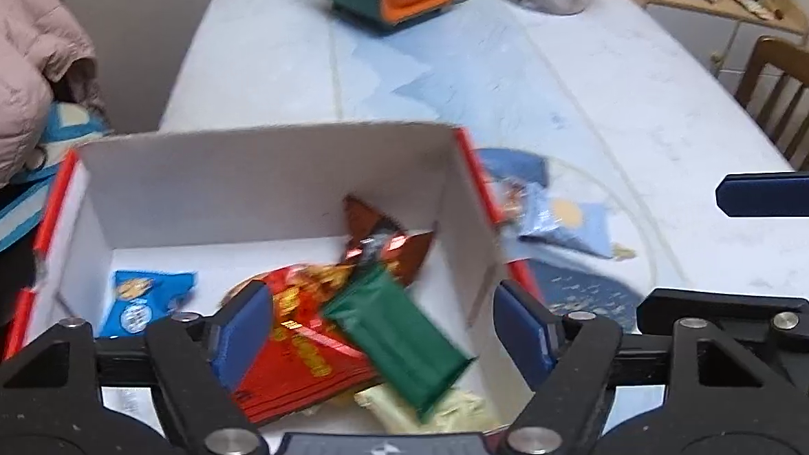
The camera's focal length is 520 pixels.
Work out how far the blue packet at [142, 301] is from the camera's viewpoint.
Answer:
30.5 centimetres or so.
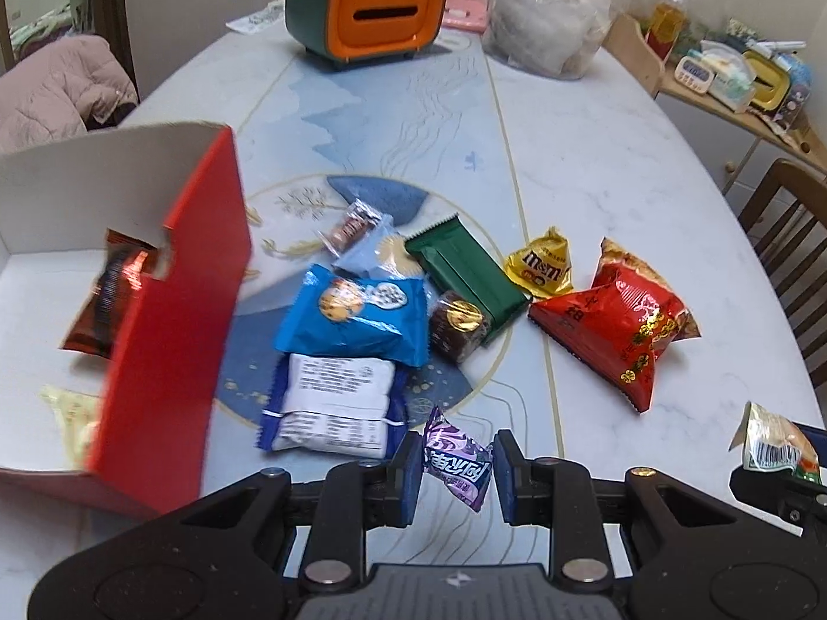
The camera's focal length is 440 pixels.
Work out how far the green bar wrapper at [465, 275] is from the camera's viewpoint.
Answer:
29.7 centimetres or so.
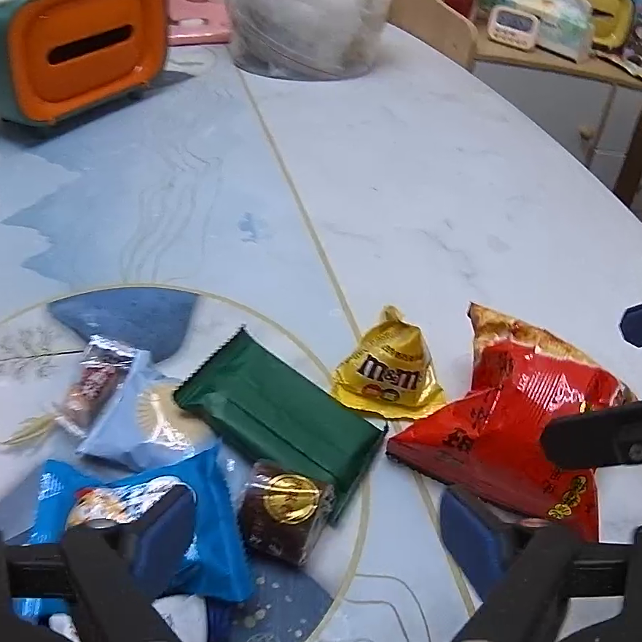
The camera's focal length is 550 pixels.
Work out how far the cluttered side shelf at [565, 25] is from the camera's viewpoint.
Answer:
69.1 centimetres or so.
